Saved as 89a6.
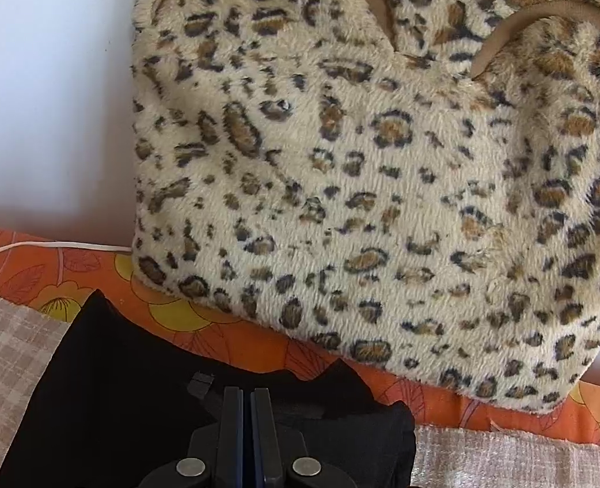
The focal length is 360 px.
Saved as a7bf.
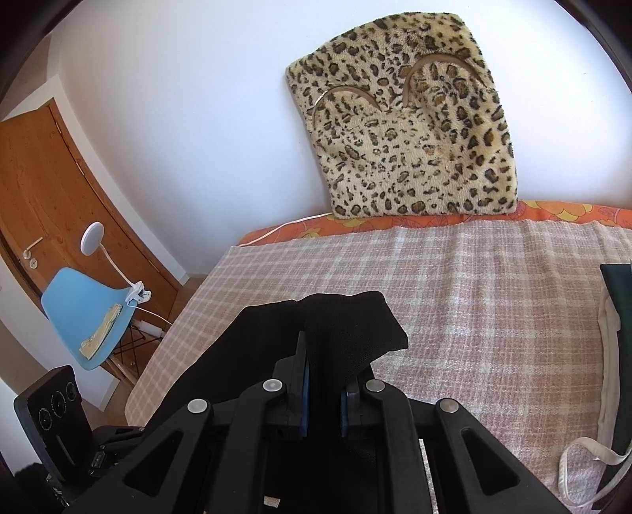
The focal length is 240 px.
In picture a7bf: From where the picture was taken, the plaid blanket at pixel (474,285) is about 9.7 inches away.
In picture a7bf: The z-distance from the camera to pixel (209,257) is 48.7 inches.
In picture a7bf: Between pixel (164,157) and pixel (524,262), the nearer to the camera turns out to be pixel (524,262).
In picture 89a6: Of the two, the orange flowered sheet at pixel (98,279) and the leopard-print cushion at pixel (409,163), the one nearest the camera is the leopard-print cushion.
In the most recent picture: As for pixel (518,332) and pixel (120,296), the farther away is pixel (120,296).
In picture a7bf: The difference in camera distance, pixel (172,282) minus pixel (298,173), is 38.7 inches.
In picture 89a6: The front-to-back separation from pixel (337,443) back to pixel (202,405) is 1.2 inches.
